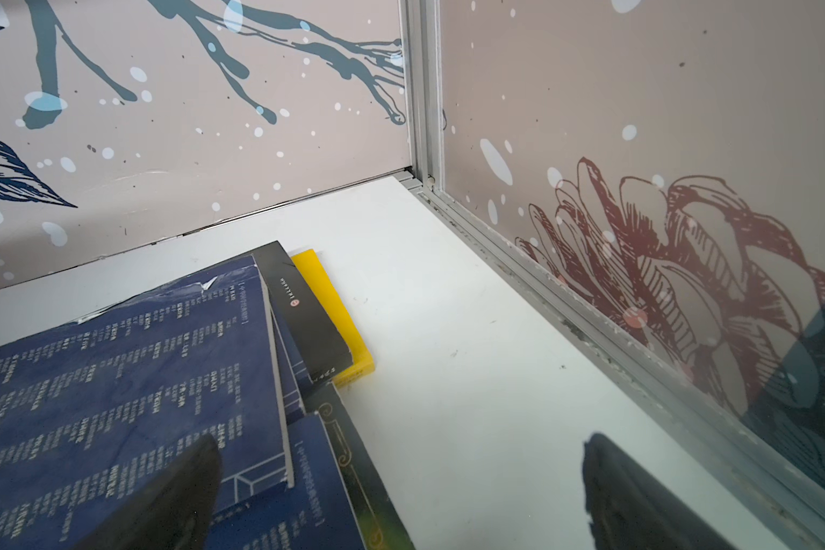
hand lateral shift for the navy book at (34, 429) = left 0.167 metres
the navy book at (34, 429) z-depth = 0.162 metres
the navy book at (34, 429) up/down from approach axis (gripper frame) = down 0.054 metres
